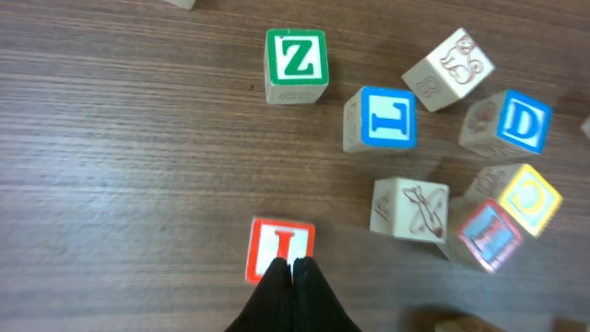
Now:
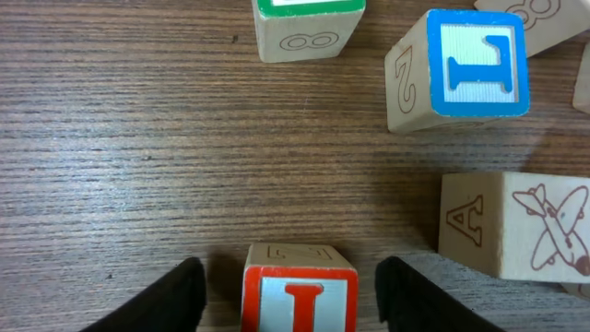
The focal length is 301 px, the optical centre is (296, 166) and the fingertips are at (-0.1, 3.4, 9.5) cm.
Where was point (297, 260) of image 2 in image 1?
[281, 219]
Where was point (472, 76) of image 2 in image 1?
[385, 124]
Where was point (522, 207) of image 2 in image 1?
[407, 197]
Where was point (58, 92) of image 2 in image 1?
[139, 112]
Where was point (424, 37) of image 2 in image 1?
[360, 101]
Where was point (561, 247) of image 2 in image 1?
[428, 221]
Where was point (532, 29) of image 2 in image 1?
[430, 97]
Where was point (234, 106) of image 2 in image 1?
[248, 129]
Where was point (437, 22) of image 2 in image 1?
[367, 94]
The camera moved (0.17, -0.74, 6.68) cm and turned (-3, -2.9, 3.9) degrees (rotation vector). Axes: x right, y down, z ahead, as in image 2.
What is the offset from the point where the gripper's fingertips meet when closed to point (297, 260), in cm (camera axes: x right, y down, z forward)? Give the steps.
In image 1: (281, 219)
Lens distortion: small
Corrected for the turn = (281, 219) rotated by (3, 2.9, -3.9) degrees = (299, 203)
Disparity in y = 203 - 260 = -57 px
Pixels from centre = 203 - 166 = 37 px
Depth = (focal length · move down - pixels from centre · move ahead) / disparity = (301 · (-0.74) - 37 · 6.68) / (-57) = (-222.74 - 247.16) / (-57) = -469.9 / (-57) = 8.2 cm
Right of the camera = (x - centre x) · depth / focal length = (297 - 296) · 8.2 / 301 = 0.0 cm
Down from the camera = (y - centre y) · depth / focal length = (260 - 166) · 8.2 / 301 = 2.6 cm
Offset = (right, down, depth) - fingertips = (0.0, 2.6, 8.2) - (-0.1, 3.4, 9.5) = (0.1, -0.8, -1.3) cm
Between the fingers? maybe
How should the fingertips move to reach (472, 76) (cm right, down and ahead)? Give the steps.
In image 1: (385, 124)
Lens distortion: small
Corrected for the turn = (385, 124) rotated by (3, 2.9, -3.9) degrees = (399, 100)
Disparity in x = 399 - 472 = -73 px
Pixels from centre = 399 - 296 = 103 px
Depth = (focal length · move right - pixels from centre · move ahead) / disparity = (301 · 0.17 - 103 · 6.68) / (-73) = (51.17 - 688.04) / (-73) = -636.87 / (-73) = 8.7 cm
Right of the camera = (x - centre x) · depth / focal length = (472 - 296) · 8.7 / 301 = 5.1 cm
Down from the camera = (y - centre y) · depth / focal length = (76 - 166) · 8.7 / 301 = -2.6 cm
Offset = (right, down, depth) - fingertips = (5.1, -2.6, 8.7) - (-0.1, 3.4, 9.5) = (5.2, -6.0, -0.8) cm
Between the fingers? no
